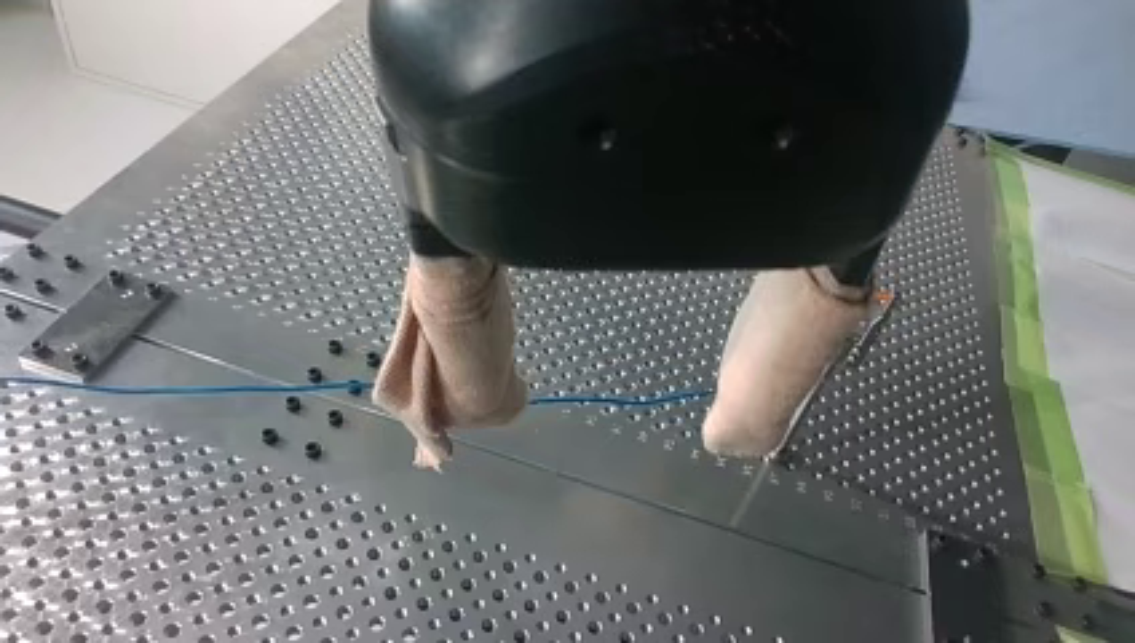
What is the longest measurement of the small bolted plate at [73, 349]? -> 9.7cm or so.
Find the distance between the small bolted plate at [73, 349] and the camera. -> That's 55.3cm.
